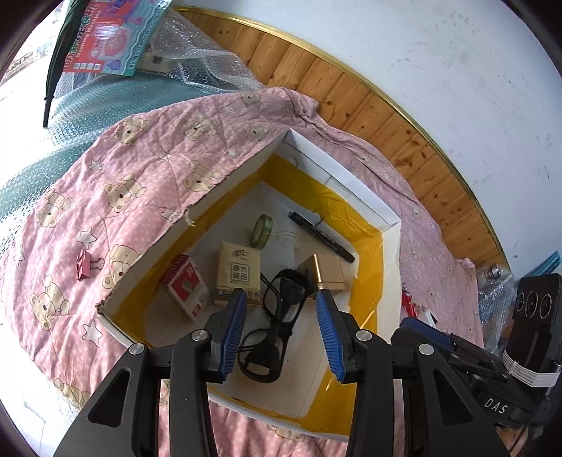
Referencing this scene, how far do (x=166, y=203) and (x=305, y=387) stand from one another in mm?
307

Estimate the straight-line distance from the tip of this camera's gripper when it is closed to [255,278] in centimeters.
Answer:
12.6

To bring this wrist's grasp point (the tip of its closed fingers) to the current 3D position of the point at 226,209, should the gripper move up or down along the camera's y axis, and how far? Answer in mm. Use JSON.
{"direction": "up", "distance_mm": 72}

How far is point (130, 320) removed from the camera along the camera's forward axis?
139 mm

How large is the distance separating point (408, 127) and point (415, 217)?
291 millimetres

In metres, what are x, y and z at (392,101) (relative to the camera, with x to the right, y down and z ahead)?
(0.324, -0.395, 0.471)

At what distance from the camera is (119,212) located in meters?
0.23

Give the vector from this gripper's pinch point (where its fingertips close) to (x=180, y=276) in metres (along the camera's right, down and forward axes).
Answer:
(-0.089, -0.001, 0.043)

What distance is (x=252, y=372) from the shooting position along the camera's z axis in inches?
8.09

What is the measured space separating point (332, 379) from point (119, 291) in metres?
0.24

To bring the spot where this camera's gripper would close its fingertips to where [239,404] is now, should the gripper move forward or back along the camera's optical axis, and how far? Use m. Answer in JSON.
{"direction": "back", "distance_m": 0.032}

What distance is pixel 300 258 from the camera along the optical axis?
0.33 m

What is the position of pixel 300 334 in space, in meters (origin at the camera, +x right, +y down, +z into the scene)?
(0.026, 0.128, 0.266)

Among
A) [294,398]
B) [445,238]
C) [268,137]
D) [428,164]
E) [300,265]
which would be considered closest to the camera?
[294,398]

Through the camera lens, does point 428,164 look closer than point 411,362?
No

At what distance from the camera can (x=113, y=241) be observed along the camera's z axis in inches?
8.05

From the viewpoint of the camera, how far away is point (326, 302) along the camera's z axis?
4.16 inches

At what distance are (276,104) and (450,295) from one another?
794mm

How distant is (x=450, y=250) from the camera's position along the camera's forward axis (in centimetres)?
70.8

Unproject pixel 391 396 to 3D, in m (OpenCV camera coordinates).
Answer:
(0.034, 0.048, 0.046)

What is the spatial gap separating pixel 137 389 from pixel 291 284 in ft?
0.77

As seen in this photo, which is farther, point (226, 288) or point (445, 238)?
point (445, 238)

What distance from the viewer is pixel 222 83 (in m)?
0.47

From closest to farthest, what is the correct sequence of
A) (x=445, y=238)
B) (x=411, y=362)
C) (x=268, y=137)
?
(x=411, y=362)
(x=268, y=137)
(x=445, y=238)

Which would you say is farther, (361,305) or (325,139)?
(325,139)

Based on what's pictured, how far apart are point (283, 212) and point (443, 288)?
1.899 ft

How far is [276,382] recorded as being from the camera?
21.8 centimetres
